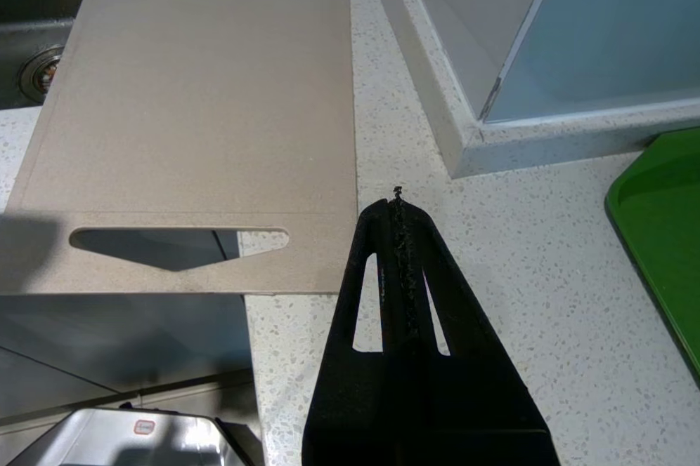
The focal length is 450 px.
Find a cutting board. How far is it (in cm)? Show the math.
Pixel: (195, 139)
Opposite edges: (33, 135), (354, 134)
Apparent size = √((354 - 33)² + (135 - 134)²) = 321 px
True size ≈ 25.5 cm
Distance from the camera = focal length · true size / apparent size = 450 · 25.5 / 321 = 35.7 cm
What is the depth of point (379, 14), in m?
0.44
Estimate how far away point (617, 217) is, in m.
0.35
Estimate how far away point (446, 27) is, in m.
0.34
